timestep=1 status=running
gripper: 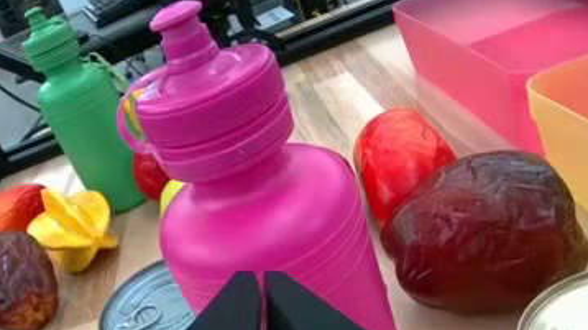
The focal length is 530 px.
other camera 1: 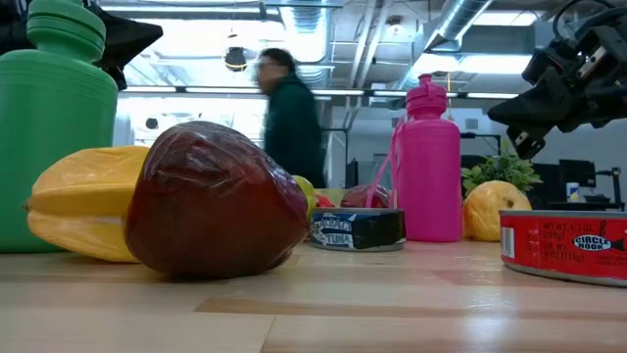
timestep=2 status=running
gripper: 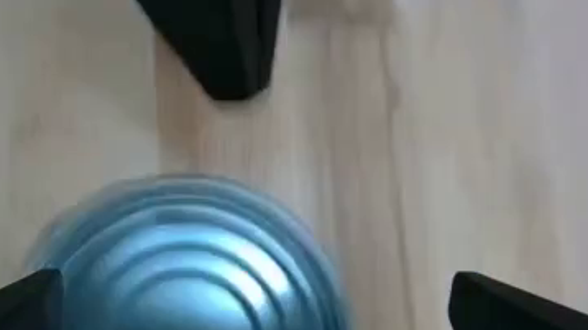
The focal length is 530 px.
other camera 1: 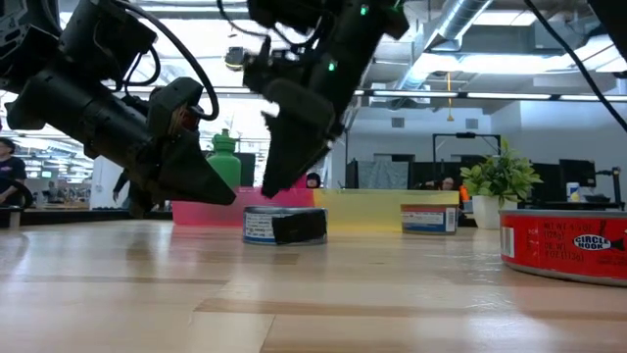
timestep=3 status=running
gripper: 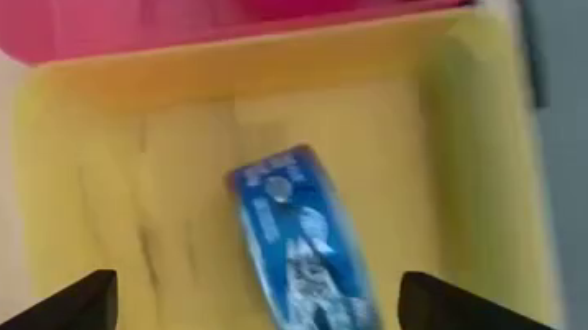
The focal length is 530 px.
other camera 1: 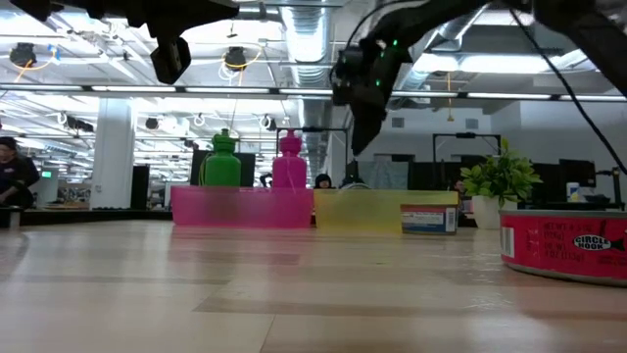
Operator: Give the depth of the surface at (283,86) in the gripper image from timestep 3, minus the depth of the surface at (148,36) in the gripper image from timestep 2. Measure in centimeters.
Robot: 8.8 centimetres
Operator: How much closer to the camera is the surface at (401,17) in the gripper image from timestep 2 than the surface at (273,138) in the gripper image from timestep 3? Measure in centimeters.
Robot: 7.2 centimetres
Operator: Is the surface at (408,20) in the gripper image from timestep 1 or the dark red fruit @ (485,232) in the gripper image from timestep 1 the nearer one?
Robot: the dark red fruit @ (485,232) in the gripper image from timestep 1
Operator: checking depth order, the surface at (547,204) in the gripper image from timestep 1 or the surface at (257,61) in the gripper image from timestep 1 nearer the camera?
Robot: the surface at (257,61) in the gripper image from timestep 1
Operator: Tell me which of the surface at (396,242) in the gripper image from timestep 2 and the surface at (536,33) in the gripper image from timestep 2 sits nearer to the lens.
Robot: the surface at (396,242) in the gripper image from timestep 2
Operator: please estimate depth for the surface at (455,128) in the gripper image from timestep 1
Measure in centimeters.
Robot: 45.6 centimetres
